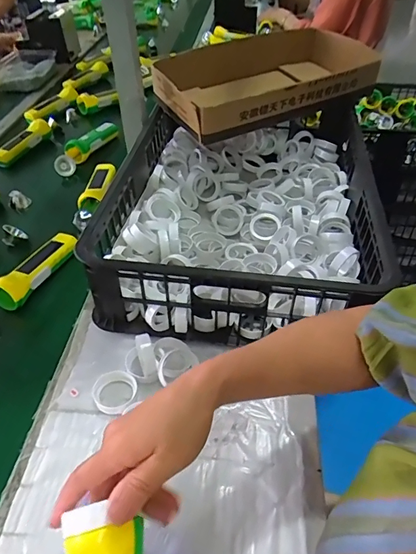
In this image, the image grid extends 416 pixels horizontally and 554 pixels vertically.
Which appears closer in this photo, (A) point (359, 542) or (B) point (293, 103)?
(A) point (359, 542)

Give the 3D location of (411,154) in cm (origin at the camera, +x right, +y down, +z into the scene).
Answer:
(69.6, -41.8, 145.1)

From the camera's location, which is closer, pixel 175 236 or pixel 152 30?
pixel 175 236

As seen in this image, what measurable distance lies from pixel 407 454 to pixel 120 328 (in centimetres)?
42.1

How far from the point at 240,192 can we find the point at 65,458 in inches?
23.09

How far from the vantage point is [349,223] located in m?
0.735

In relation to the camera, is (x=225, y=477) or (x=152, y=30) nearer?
(x=225, y=477)

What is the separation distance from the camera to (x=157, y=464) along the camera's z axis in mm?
285

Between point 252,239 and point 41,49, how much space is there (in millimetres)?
1150

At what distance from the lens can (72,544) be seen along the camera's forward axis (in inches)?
11.00

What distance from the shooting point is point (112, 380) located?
54.4 centimetres

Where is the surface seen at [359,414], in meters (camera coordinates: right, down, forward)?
(0.173, 0.157, 0.484)

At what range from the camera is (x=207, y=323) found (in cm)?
59.0

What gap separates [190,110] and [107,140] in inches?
15.65

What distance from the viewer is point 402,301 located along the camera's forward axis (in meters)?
0.361

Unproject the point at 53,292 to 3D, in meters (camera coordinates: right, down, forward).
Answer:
(-0.274, 0.027, 0.755)

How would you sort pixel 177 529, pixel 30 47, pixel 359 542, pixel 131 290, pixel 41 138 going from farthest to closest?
1. pixel 30 47
2. pixel 41 138
3. pixel 131 290
4. pixel 177 529
5. pixel 359 542

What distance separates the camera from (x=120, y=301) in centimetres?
58.0

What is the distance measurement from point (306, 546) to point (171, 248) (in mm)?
442

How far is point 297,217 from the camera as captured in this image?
2.463 feet

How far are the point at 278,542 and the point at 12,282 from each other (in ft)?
1.619

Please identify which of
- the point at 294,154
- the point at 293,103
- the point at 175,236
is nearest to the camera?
the point at 175,236

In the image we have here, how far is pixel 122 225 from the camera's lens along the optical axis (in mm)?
688
